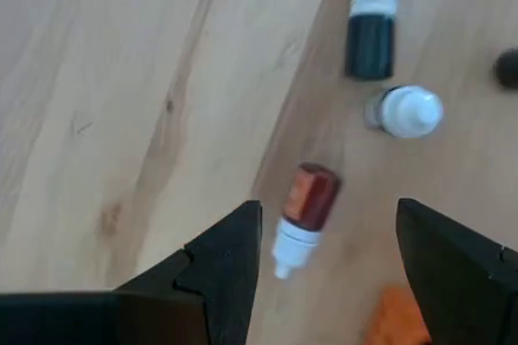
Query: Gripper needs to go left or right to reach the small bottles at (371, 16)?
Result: The small bottles at (371, 16)? right.
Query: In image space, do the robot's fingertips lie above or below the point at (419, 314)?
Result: The robot's fingertips appear above the point at (419, 314) in the frame.
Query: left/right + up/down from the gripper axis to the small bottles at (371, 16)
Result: You'd move 20 mm right and 53 mm up.
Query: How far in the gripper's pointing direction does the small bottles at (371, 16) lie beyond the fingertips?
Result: 55 mm from the fingertips.
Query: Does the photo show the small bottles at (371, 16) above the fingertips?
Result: Yes.
